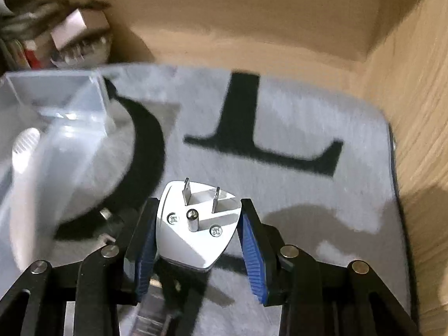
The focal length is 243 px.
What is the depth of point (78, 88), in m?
0.236
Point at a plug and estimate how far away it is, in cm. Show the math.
Pixel: (194, 236)
Edge pixels: (156, 214), (233, 236)
Apparent span = √((233 - 156)² + (236 - 214)²) = 80 px
Physical span ≈ 3.6 cm
Distance = focal length · physical span / apparent span = 243 · 3.6 / 80 = 10.9 cm
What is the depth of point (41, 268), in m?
0.064
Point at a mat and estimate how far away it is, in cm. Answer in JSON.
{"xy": [321, 201], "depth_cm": 20.3}
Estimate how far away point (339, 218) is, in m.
0.189
